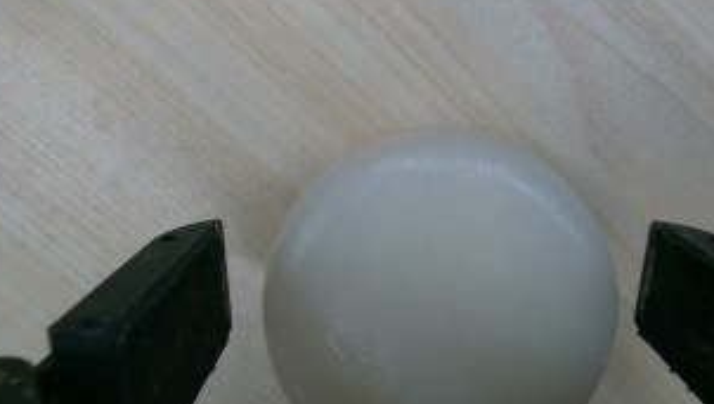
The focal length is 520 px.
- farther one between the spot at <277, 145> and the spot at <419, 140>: spot at <277, 145>
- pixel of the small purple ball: not in frame
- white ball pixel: <438, 301>
